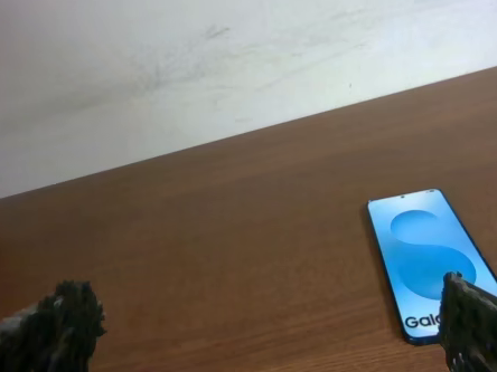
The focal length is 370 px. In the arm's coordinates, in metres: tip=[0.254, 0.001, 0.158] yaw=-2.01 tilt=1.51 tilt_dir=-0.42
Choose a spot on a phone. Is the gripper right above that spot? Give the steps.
Phone: at (429, 249)
Spot straight below the gripper: below the picture
Error right in the picture ≈ 0.095 m
Error up in the picture ≈ 0.167 m
Picture right, in the arm's axes = (cos(yaw), sin(yaw)) = (cos(-2.01), sin(-2.01)) = (-0.425, -0.905)
Picture up, in the arm's axes = (-sin(yaw), cos(yaw)) = (0.905, -0.425)
Move = error right × picture right + error up × picture up = 0.095 × (-0.425, -0.905) + 0.167 × (0.905, -0.425) = (0.111, -0.157) m
Target = tip + move = (0.254, 0.001) + (0.111, -0.157) = (0.365, -0.156) m
Distance to move = √(0.111² + (-0.157)²) = 0.192 m
Lined up (within 0.02 m)? 0.192 ≥ 0.02, so no
